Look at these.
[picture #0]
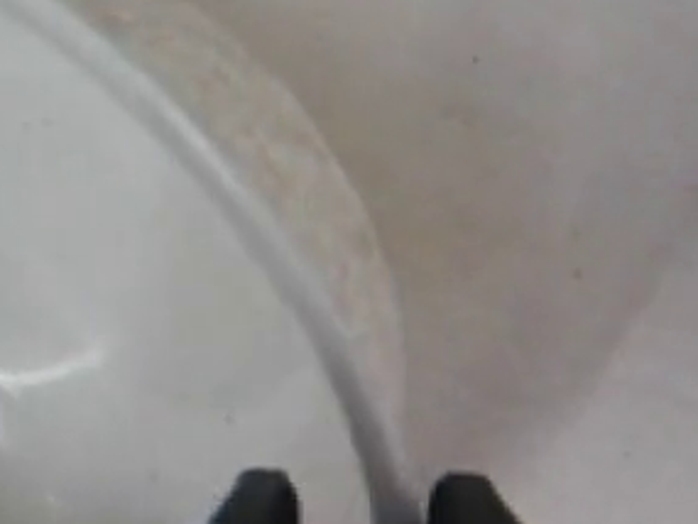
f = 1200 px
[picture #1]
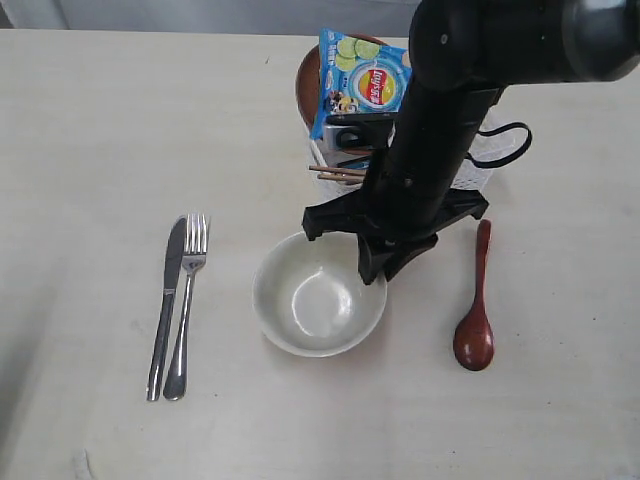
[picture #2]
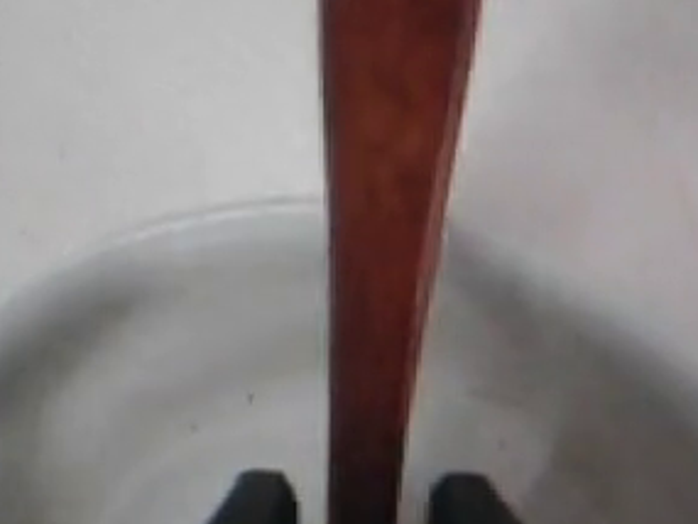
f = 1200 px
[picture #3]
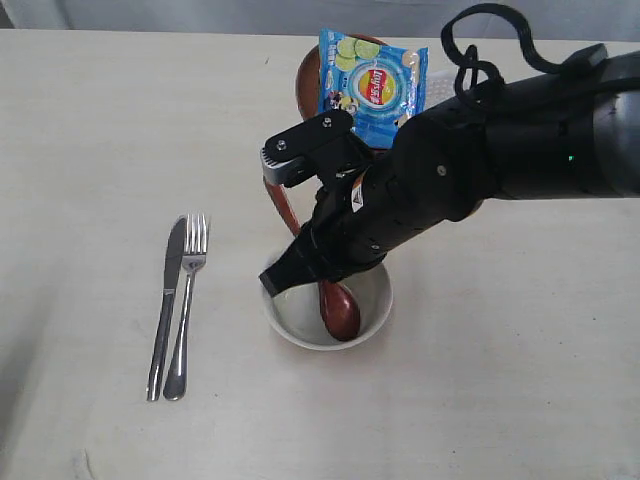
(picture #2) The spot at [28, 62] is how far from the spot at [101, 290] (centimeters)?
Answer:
4.1
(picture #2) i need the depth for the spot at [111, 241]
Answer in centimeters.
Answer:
19.5
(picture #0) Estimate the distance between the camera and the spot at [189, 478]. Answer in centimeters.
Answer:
18.4
